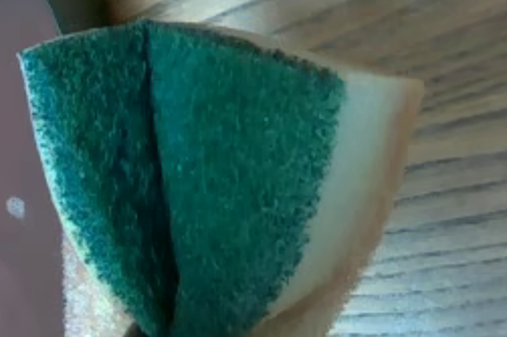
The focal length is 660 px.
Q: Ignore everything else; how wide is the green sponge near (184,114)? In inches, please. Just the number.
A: 1.5
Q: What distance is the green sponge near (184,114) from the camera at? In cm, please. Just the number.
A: 8.4
